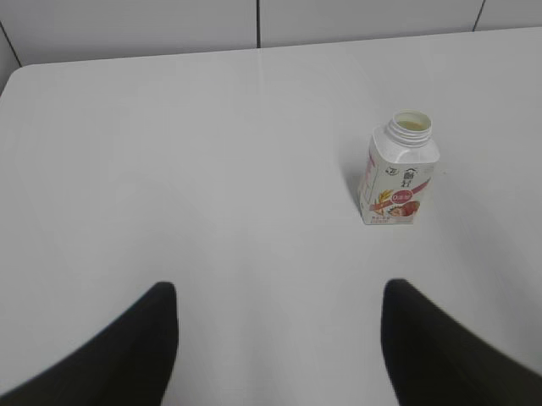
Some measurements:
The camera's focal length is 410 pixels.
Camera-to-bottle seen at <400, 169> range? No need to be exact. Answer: Roughly 367 mm
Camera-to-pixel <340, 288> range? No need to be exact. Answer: Roughly 389 mm
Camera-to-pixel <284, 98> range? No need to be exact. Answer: Roughly 592 mm
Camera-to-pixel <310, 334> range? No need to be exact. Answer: Roughly 360 mm
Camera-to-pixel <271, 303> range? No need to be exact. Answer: Roughly 379 mm
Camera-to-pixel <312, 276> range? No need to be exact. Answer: Roughly 398 mm
